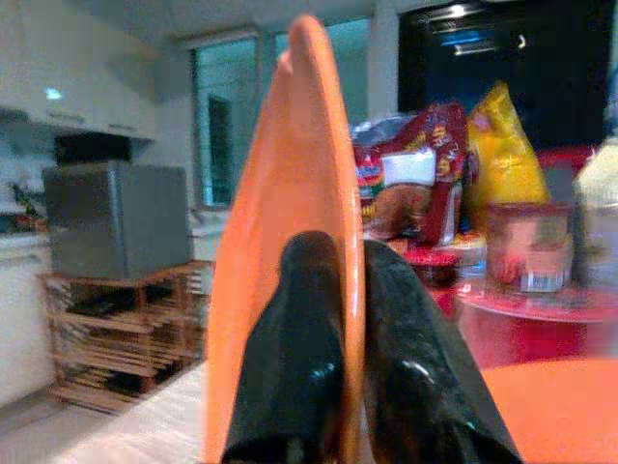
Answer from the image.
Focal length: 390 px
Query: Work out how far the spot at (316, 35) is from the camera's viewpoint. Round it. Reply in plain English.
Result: 9 cm, roughly.
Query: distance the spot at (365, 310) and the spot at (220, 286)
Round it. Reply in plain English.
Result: approx 19 cm
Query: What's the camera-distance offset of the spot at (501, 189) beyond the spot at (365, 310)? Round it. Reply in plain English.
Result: About 36 cm.
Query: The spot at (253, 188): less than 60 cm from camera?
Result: yes
